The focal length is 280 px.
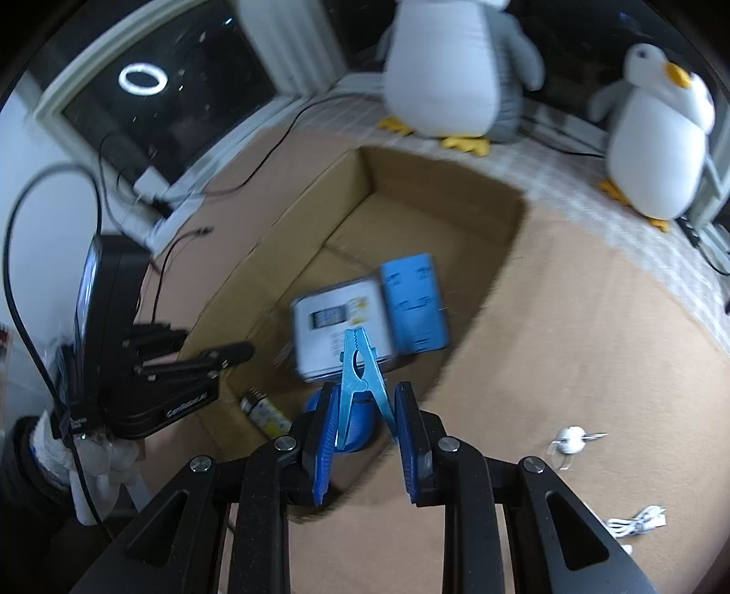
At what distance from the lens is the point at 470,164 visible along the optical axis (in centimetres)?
27.3

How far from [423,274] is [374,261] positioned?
4.9cm

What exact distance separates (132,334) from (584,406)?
35.4 cm

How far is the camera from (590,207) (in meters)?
0.214

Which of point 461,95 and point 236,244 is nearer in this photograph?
point 461,95

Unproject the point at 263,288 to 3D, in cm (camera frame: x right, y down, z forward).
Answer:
(-9.0, -2.6, 23.7)

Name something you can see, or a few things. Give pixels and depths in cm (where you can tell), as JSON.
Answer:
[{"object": "open cardboard box", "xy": [511, 246]}, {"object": "blue clothes peg", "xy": [359, 365], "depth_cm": 12.3}, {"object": "white cable", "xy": [638, 523]}]

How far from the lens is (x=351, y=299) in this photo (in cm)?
20.9

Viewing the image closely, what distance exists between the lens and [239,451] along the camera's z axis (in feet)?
0.533

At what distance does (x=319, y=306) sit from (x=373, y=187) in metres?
0.148

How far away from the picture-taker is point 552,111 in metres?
0.251

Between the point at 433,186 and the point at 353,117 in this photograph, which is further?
the point at 353,117

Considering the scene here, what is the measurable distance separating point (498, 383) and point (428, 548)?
0.440 ft

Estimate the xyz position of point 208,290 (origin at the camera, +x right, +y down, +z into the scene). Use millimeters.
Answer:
(-188, -32, 300)

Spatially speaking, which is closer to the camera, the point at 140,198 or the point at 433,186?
the point at 433,186

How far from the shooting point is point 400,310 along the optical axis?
21.1cm

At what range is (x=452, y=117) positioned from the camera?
251 mm

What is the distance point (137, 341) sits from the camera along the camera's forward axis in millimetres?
165
